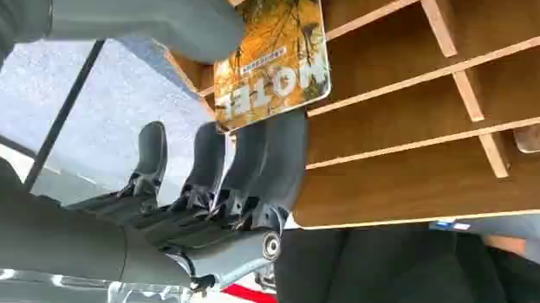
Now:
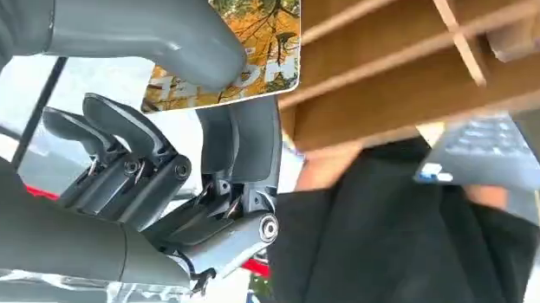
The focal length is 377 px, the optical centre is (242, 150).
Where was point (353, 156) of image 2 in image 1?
hidden
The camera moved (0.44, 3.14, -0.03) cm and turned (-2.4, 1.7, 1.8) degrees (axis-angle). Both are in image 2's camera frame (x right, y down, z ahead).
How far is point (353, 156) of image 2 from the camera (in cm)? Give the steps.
Same point in image 1: hidden, so can't triangulate
Depth by eye: about 73.3 cm
